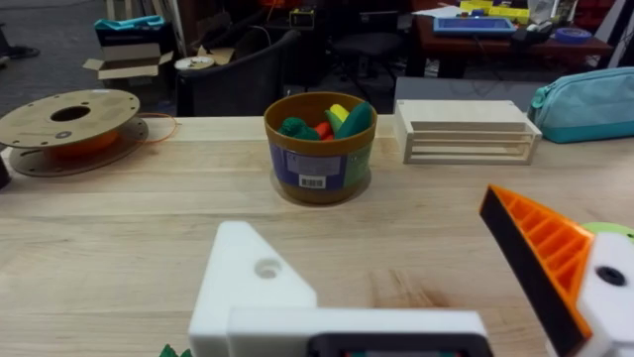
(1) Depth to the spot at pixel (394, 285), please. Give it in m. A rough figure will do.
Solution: Around 0.36 meters.
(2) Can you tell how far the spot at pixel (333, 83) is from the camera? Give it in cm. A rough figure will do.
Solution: Around 308 centimeters.
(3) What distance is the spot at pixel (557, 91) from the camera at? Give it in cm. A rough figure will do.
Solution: The spot at pixel (557, 91) sits about 55 centimeters away.
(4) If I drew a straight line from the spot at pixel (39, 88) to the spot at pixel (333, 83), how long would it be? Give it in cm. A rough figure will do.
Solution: ~256 centimeters
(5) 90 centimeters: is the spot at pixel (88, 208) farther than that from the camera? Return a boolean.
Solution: false
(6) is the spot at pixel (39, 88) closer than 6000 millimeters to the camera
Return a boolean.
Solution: true
